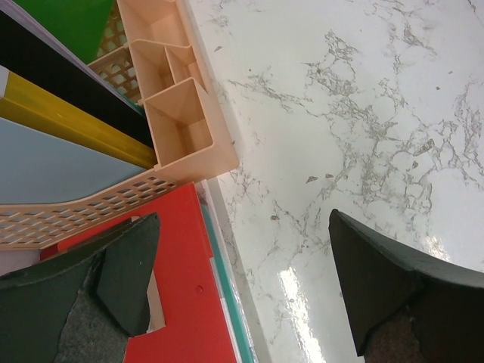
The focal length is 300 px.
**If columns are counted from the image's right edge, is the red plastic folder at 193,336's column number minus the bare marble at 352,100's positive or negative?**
positive

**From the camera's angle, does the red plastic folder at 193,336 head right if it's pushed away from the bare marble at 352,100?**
no

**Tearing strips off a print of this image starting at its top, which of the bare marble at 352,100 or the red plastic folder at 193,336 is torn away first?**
the bare marble

